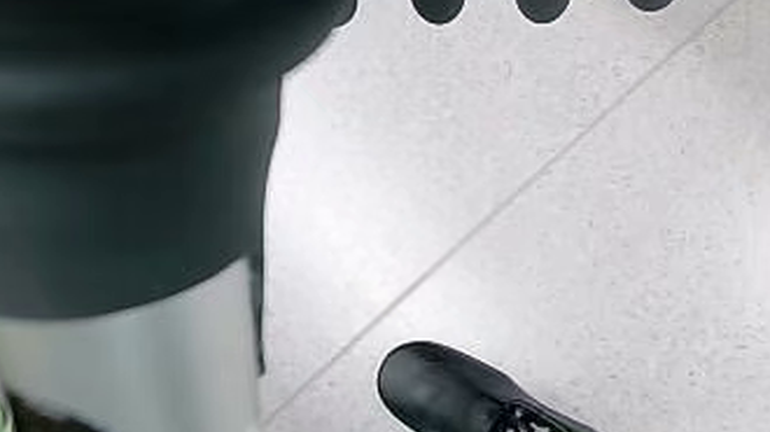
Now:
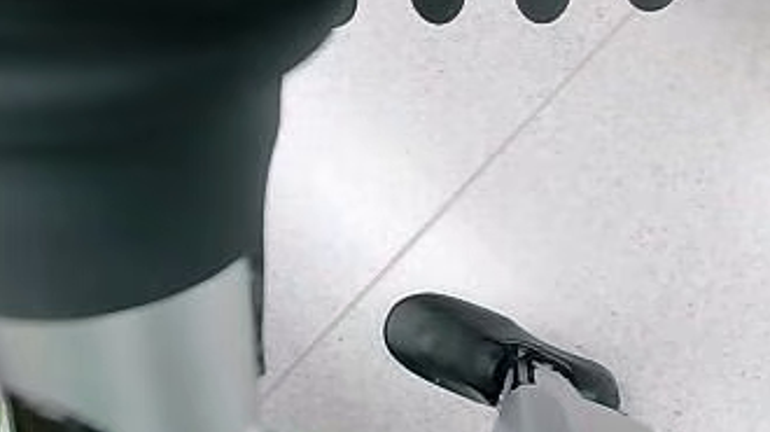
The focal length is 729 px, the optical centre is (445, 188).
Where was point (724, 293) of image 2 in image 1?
[726, 364]
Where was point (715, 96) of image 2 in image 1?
[726, 165]
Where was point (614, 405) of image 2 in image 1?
out of view
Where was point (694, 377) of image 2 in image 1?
out of view
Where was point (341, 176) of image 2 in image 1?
[345, 215]
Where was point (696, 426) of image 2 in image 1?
out of view
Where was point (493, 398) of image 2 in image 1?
out of view
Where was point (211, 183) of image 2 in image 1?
on the gripper
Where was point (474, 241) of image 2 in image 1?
[476, 292]
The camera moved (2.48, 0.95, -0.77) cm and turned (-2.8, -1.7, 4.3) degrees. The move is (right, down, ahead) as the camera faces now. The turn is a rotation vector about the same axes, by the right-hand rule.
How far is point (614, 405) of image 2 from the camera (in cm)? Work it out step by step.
In image 1: out of view, so can't triangulate
Estimated depth ≈ 55.8 cm
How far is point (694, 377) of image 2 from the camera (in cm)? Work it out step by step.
In image 1: out of view, so can't triangulate
Estimated depth ≈ 56.4 cm
